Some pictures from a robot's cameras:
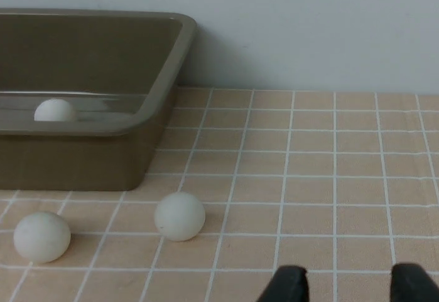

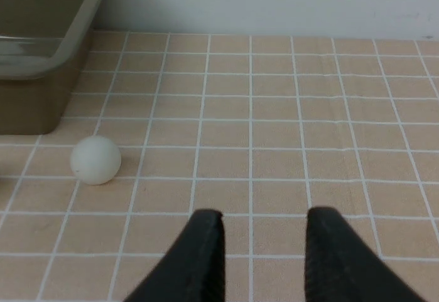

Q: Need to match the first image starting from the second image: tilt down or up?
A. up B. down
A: A.
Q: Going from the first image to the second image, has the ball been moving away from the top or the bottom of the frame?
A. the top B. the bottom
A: B.
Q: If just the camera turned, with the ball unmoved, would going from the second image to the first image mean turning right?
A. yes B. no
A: B.
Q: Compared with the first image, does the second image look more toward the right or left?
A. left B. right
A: B.
